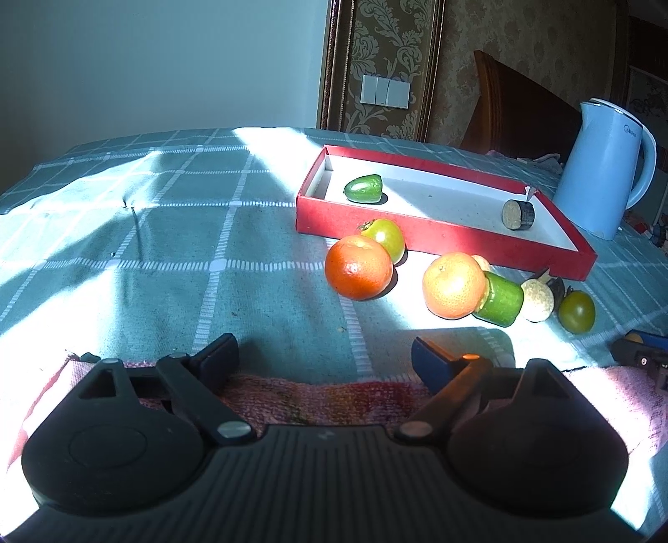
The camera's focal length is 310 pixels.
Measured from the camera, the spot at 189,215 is 276 mm away.
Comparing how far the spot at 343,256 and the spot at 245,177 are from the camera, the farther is the spot at 245,177.
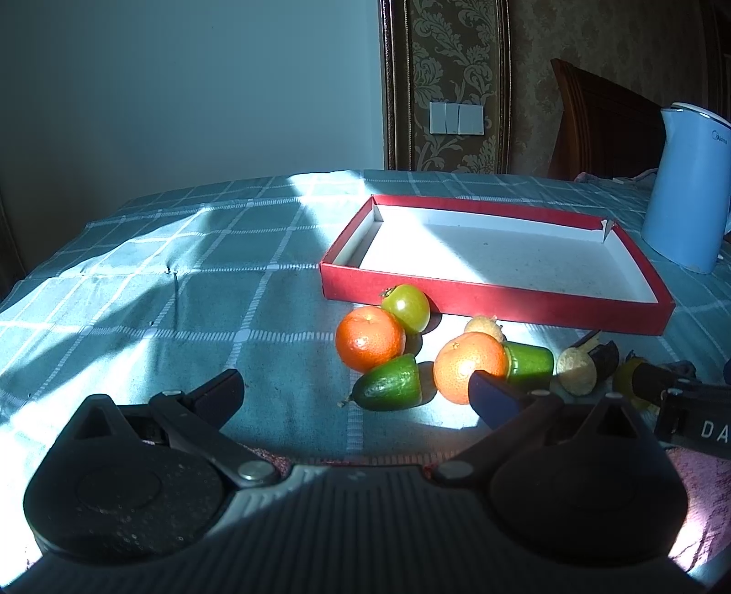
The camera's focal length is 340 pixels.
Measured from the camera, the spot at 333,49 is 704 mm away.
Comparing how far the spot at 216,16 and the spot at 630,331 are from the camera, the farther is the spot at 216,16.
